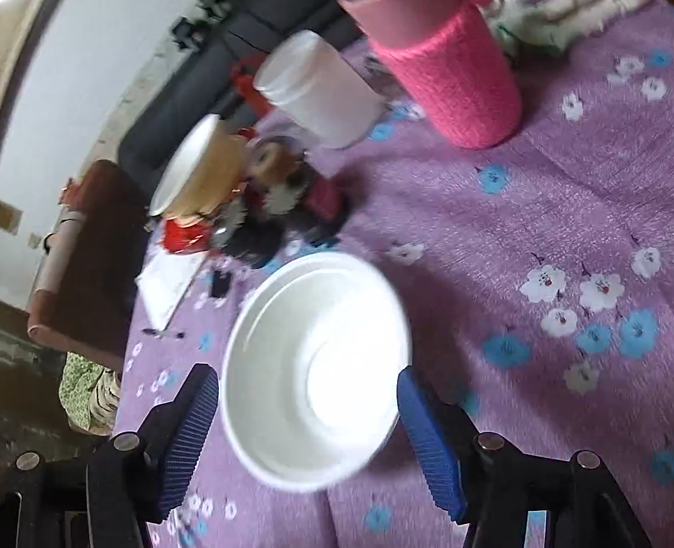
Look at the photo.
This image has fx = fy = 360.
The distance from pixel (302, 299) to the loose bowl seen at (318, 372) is 60 mm.
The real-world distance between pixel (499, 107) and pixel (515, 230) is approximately 80 mm.
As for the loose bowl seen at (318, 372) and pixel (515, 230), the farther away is the loose bowl seen at (318, 372).
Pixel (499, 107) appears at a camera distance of 197 mm.
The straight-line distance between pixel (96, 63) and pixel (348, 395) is 1767 mm.
